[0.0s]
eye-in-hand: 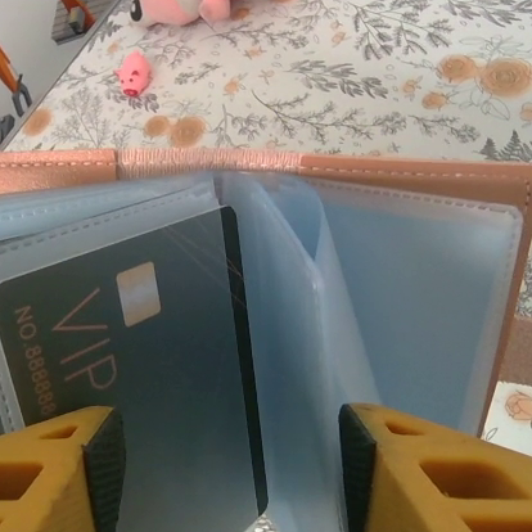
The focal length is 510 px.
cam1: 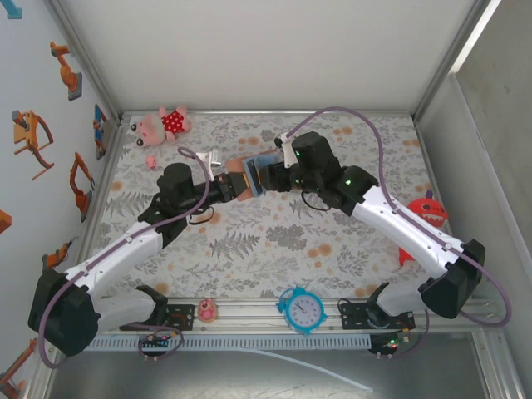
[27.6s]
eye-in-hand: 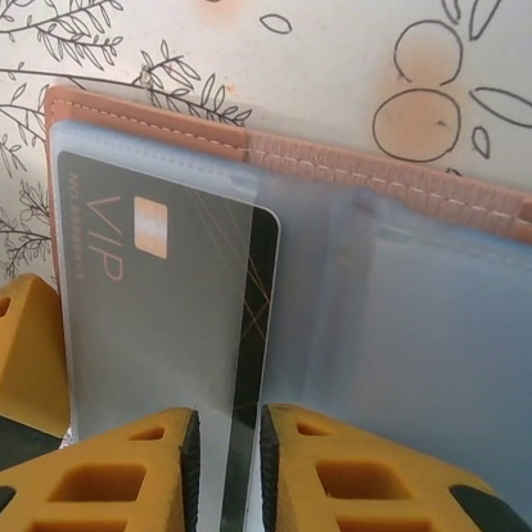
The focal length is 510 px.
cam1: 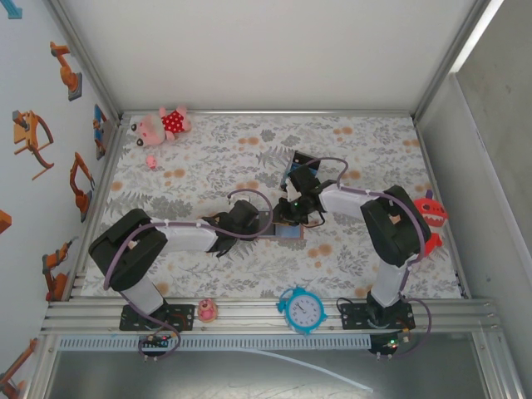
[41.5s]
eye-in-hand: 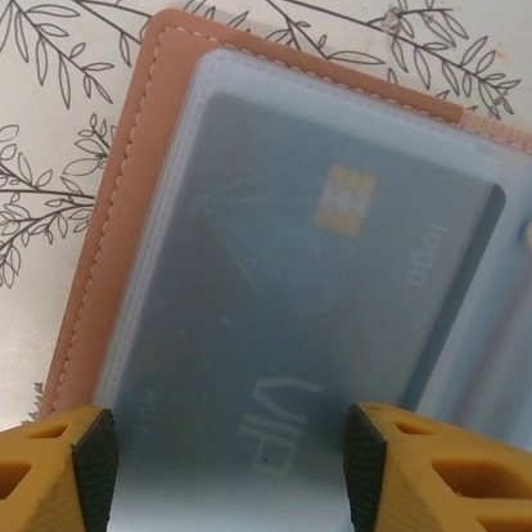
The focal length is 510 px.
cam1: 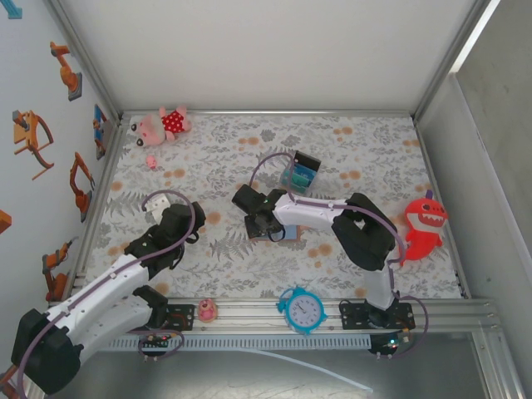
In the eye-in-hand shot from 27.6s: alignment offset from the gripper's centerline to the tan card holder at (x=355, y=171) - 0.020m to the right; 0.047m up.
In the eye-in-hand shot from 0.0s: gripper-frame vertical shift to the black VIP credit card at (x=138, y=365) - 0.006m up.
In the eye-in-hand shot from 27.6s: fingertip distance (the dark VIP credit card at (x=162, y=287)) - 0.031m.
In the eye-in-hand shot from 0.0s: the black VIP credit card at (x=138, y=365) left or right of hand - Left.
